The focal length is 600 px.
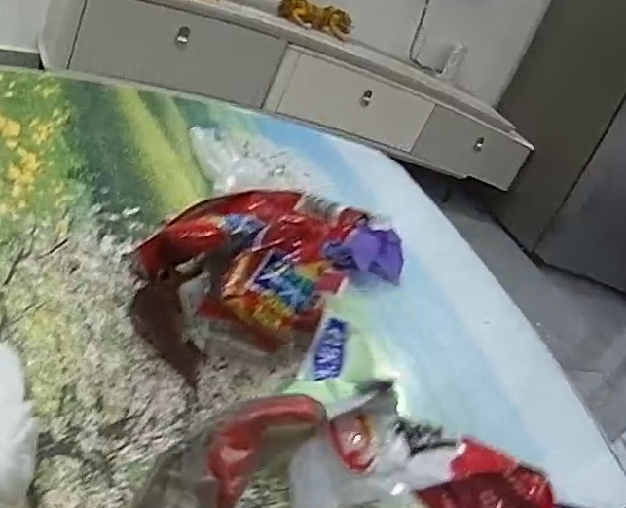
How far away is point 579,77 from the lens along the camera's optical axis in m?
2.215

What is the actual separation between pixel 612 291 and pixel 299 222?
2.989 metres

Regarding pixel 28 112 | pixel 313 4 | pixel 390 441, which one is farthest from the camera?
pixel 313 4

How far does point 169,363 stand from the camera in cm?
25.0

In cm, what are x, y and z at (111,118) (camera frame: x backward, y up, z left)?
(-43.9, 11.0, 14.9)

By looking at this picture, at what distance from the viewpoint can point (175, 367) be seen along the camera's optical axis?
0.250m

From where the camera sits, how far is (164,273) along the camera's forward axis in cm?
23.3

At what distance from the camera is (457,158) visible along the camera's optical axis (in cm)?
225.0

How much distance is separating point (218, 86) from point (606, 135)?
4.846ft

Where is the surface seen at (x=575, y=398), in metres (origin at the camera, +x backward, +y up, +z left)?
(-0.420, -0.097, -0.207)

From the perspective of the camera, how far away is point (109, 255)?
29.6 cm

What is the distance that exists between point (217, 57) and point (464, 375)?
1.444 metres

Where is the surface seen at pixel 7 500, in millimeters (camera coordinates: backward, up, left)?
(-145, -70, 87)

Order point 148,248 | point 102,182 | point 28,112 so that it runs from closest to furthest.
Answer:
point 148,248 → point 102,182 → point 28,112

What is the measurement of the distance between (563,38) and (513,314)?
225.5 cm

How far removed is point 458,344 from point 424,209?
21.1cm

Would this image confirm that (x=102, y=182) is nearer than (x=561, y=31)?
Yes

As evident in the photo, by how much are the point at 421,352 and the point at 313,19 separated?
1.684 metres

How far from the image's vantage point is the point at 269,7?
1799 millimetres

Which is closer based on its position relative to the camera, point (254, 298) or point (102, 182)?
point (254, 298)

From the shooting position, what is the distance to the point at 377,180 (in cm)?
57.6

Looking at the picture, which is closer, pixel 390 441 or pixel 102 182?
pixel 390 441

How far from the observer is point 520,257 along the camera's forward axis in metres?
2.334
